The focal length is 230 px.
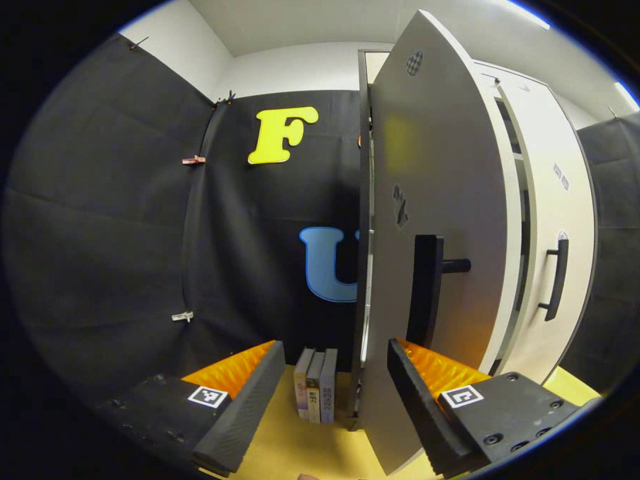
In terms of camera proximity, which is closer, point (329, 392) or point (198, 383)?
point (198, 383)

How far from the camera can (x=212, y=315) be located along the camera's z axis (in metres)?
0.832

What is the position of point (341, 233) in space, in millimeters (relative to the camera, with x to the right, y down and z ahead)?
(75, -26, 802)

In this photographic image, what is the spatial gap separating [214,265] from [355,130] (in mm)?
842

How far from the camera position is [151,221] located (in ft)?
2.094

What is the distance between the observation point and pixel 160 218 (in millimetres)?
679

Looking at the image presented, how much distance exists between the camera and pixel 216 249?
0.842 meters

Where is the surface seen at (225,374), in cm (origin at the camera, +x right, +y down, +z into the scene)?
(-5.2, 8.0, 9.2)

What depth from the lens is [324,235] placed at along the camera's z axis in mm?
811

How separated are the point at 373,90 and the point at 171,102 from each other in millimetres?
811

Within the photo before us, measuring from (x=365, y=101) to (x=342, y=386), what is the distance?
3.093 ft

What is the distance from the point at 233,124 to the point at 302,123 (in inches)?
13.03

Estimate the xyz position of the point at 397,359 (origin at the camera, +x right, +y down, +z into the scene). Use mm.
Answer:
(46, 85, 116)

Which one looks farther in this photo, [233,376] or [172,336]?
[172,336]

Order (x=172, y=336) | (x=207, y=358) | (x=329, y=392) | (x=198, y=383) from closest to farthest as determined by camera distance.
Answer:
1. (x=198, y=383)
2. (x=329, y=392)
3. (x=172, y=336)
4. (x=207, y=358)

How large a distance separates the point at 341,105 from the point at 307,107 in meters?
0.151

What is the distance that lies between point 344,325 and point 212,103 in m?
1.285

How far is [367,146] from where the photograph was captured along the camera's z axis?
1.110 ft

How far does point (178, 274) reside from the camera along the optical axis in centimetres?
76.2

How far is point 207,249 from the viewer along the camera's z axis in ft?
2.748

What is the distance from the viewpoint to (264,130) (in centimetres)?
85.7

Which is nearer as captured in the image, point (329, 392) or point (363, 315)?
point (363, 315)

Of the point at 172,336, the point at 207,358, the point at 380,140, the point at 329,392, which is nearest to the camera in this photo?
the point at 380,140
